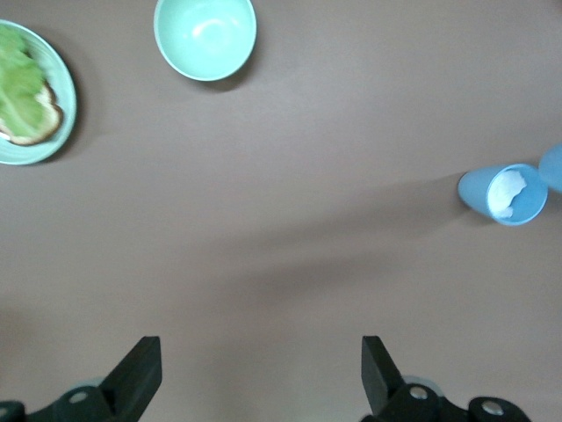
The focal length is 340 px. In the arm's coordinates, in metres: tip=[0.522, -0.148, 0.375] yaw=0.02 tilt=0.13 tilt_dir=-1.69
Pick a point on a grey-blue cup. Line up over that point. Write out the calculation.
Grey-blue cup: pixel (509, 194)
Going straight down, the gripper lands at: (281, 202)
Offset right in the picture ~ 0.316 m
Offset up in the picture ~ 0.020 m
Picture right, in the arm's axes = (cos(yaw), sin(yaw)) = (cos(0.02), sin(0.02)) = (1.000, 0.020)
Picture up, in the arm's axes = (-sin(yaw), cos(yaw)) = (-0.020, 1.000)
Move = offset right * picture right + offset up * picture up = 0.316 * (1.000, 0.020) + 0.020 * (-0.020, 1.000) = (0.316, 0.026) m
New position = tip + move = (0.522, -0.148) + (0.316, 0.026) = (0.838, -0.122) m
Distance to move = sqrt(0.316**2 + 0.026**2) = 0.317 m
Lined up before the move (within 0.02 m)? 0.317 >= 0.02, so no
